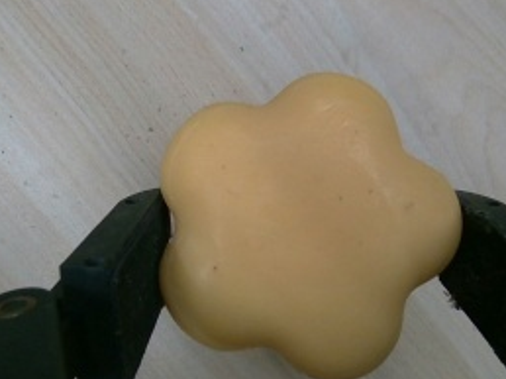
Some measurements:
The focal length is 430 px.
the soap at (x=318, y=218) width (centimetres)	5.2
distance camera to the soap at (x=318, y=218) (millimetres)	74
